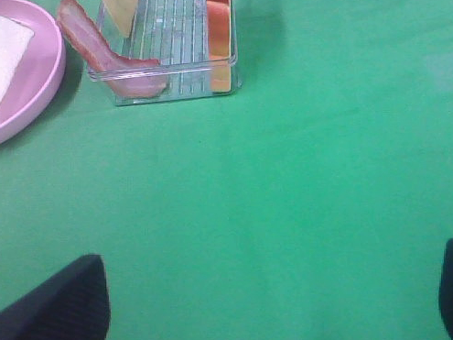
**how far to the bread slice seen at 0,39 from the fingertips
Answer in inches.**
Roughly 17.7 inches.

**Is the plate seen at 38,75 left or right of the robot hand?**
Left.

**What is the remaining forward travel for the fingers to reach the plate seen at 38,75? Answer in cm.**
Roughly 35.9 centimetres.

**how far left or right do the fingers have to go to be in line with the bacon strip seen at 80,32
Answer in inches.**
Left 5.9 inches.

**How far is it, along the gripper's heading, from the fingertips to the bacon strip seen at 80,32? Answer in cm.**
Roughly 30.4 centimetres.

